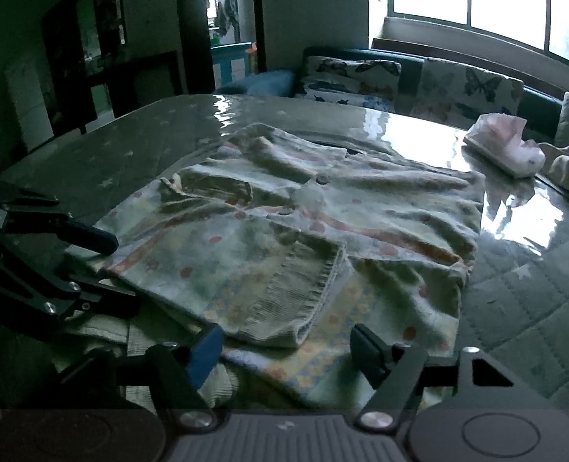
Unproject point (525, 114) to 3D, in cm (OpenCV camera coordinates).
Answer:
(135.8, -70.0, 125.2)

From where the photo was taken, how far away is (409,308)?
0.170 metres

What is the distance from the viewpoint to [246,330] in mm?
164

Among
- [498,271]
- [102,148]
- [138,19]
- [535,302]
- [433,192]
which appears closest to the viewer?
[535,302]

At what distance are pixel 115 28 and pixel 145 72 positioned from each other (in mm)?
796

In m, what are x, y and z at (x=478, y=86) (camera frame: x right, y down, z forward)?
(1.050, -0.818, 1.301)

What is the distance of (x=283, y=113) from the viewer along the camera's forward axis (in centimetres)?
54.3

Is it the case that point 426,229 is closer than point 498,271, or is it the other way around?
point 498,271

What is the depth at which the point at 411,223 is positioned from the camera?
0.835ft

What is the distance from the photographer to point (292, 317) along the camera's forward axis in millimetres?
172

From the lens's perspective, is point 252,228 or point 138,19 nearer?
point 252,228

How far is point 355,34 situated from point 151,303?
2.078 m

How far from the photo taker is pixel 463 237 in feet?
0.729

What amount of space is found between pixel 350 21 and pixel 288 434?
7.115 feet

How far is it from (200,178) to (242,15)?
13.748 feet

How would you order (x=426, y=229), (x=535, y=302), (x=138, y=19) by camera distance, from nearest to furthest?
1. (x=535, y=302)
2. (x=426, y=229)
3. (x=138, y=19)

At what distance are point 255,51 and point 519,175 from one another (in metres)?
3.782

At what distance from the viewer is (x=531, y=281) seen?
191 millimetres

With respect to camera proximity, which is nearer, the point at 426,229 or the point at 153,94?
the point at 426,229

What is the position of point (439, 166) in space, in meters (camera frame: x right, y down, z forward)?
(0.200, -0.087, 0.356)

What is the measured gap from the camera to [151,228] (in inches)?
9.50

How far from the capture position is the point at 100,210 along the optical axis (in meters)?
0.305

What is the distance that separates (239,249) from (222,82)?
3.417m
